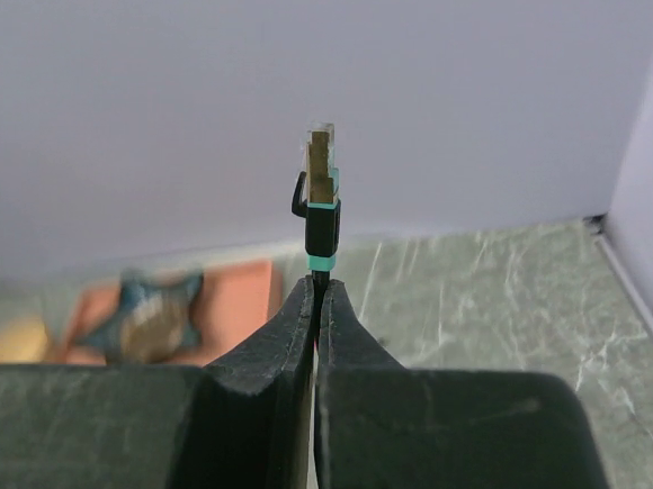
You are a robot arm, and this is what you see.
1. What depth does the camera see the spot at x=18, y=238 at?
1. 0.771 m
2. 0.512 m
1
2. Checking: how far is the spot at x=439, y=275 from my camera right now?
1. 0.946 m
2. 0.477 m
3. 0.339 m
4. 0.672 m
4
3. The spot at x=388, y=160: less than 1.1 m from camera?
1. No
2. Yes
2
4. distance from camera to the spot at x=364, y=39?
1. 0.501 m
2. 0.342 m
1
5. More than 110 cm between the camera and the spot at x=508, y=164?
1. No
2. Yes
1
